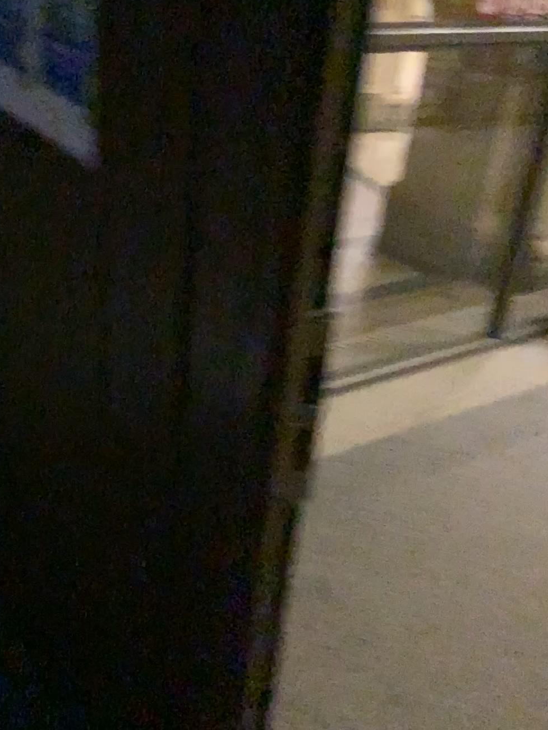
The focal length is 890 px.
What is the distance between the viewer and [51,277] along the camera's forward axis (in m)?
1.24

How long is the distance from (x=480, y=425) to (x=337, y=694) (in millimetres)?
1260

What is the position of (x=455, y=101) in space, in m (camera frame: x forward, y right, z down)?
(4.00, 0.81, -1.18)

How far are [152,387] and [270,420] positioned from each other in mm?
246

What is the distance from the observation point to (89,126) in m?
1.01

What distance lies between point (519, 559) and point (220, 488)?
1.60 meters

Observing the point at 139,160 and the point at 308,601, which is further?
the point at 308,601

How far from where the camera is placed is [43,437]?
54.5 inches

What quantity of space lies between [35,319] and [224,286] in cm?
57

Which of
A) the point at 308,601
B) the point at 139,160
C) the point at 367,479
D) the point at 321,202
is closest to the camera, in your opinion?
the point at 321,202

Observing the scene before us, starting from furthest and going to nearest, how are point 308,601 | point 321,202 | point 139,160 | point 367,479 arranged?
point 367,479 > point 308,601 > point 139,160 > point 321,202

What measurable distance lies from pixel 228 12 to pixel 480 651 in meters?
1.68

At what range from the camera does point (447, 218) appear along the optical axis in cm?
415

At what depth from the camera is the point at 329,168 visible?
718 mm

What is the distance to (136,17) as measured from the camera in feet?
2.89

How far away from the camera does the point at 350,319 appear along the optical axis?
351cm

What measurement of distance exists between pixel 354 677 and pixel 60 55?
4.69 feet

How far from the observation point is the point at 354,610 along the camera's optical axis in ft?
6.94

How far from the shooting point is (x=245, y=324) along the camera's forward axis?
0.82 meters

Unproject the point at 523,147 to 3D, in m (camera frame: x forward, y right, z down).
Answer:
(3.83, 1.06, -0.93)

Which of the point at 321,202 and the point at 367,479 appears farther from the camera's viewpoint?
the point at 367,479

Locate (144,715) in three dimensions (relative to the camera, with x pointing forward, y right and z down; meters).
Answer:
(1.28, -0.19, 0.50)
